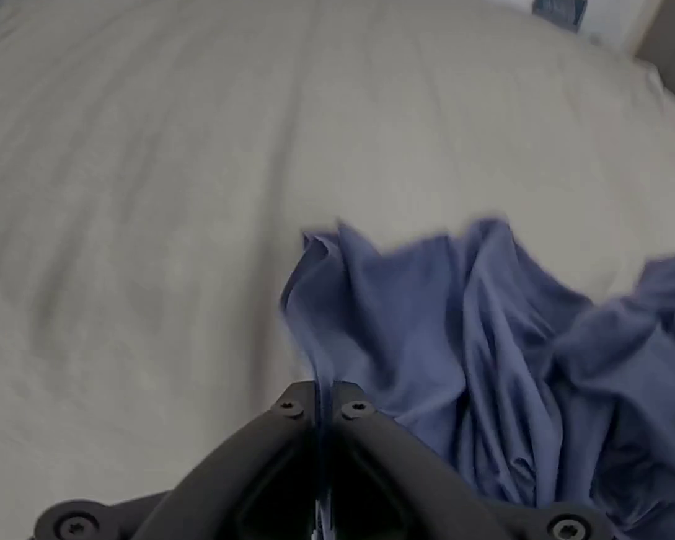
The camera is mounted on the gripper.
[INFO] farthest of the point at column 218, row 475 and the point at column 202, row 328: the point at column 202, row 328
[INFO] the point at column 237, row 300 depth value: 0.22 meters
[INFO] real distance the point at column 162, row 441 to the point at column 528, row 437: 0.21 meters
